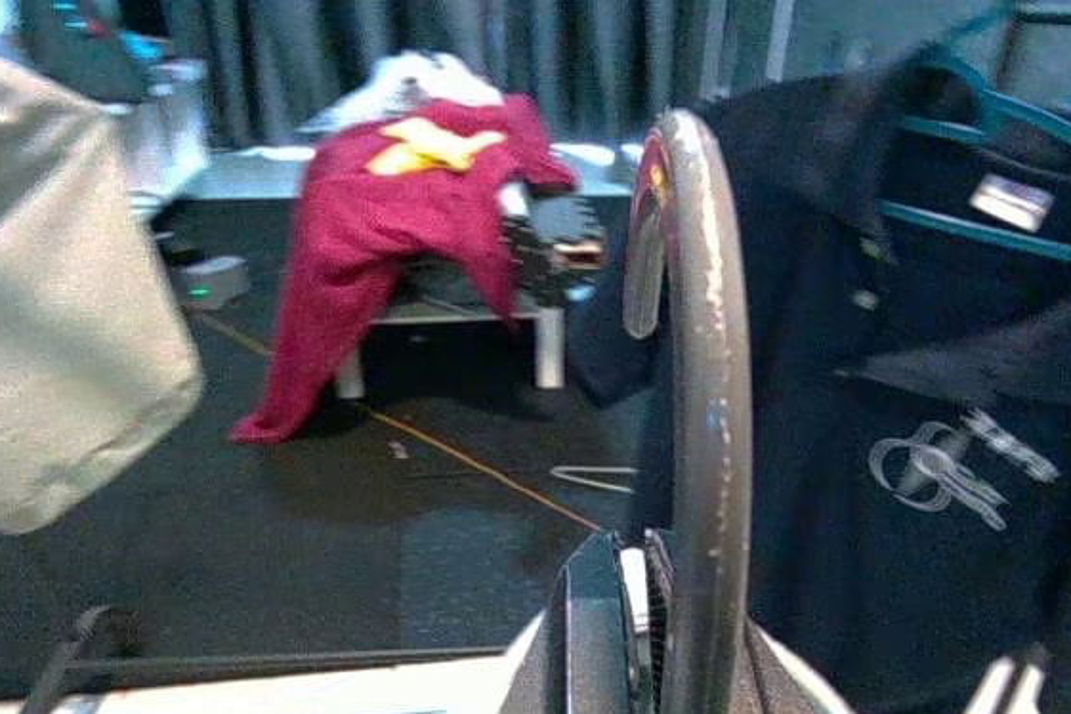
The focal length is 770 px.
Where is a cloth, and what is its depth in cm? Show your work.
Position in the image: (79, 363)
Edges: (80, 98), (80, 499)
Size in pixels = 499 - 98 = 401 px
True size: about 24.7 cm
Depth = focal length * true size / size in pixels = 770 * 24.7 / 401 = 47.4 cm
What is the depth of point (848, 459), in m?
0.52
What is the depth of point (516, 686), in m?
0.08
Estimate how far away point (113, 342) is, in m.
0.48
